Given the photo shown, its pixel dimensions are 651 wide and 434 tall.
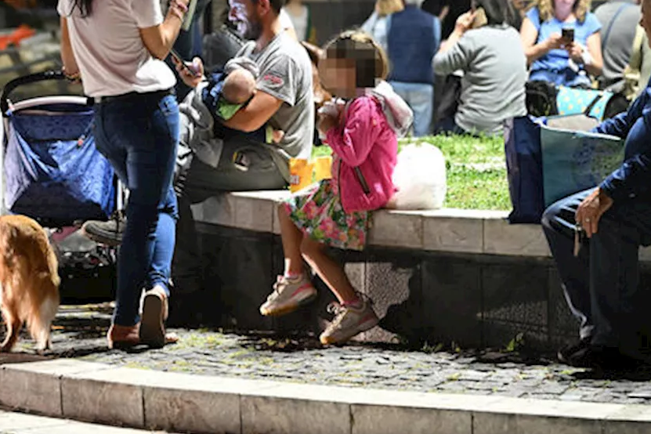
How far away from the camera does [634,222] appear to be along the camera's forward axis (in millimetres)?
11999

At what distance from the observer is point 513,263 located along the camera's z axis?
41.6 ft

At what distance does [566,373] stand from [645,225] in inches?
27.0

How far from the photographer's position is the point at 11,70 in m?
51.0

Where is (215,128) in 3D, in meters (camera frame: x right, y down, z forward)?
(-0.53, -0.42, 14.19)

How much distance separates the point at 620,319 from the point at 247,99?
264cm

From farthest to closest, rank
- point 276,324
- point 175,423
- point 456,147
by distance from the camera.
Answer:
point 456,147 > point 276,324 > point 175,423

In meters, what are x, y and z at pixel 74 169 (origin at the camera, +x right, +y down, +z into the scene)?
(-1.24, -0.23, 14.50)

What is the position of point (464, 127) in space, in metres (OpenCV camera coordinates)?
(1.06, -0.69, 22.53)

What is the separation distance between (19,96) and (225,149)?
31.3 metres

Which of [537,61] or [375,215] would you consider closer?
[375,215]

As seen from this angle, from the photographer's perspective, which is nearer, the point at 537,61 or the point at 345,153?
the point at 345,153

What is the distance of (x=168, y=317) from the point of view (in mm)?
14656

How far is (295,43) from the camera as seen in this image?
14.1 m

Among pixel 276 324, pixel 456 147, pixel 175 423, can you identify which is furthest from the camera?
pixel 456 147

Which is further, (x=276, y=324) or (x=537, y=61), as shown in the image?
(x=537, y=61)

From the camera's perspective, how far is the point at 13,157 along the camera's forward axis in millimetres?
14666

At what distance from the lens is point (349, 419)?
1109cm

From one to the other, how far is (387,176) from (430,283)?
512mm

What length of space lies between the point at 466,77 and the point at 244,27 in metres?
8.43

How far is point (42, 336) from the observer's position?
1306cm

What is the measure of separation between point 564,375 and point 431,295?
4.06 ft

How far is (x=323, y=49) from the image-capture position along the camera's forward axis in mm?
13658
